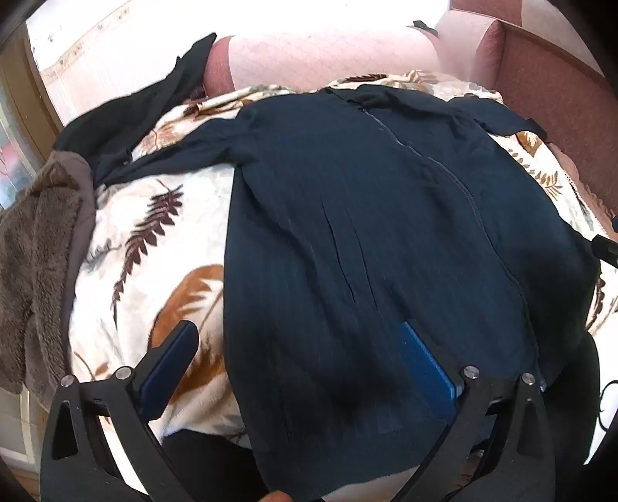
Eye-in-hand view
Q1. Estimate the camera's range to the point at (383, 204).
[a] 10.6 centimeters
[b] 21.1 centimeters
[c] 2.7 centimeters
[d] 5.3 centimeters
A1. [b] 21.1 centimeters

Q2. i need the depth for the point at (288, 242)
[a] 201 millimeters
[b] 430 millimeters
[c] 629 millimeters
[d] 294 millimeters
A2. [a] 201 millimeters

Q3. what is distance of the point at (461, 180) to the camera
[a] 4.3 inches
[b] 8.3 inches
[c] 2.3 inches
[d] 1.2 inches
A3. [b] 8.3 inches

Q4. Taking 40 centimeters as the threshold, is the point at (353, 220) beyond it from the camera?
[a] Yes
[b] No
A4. [b] No

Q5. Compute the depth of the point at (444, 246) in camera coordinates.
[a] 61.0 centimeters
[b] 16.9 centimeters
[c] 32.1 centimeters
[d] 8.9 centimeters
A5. [b] 16.9 centimeters

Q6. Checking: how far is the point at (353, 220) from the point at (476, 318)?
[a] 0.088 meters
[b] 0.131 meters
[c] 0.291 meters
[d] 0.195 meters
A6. [b] 0.131 meters

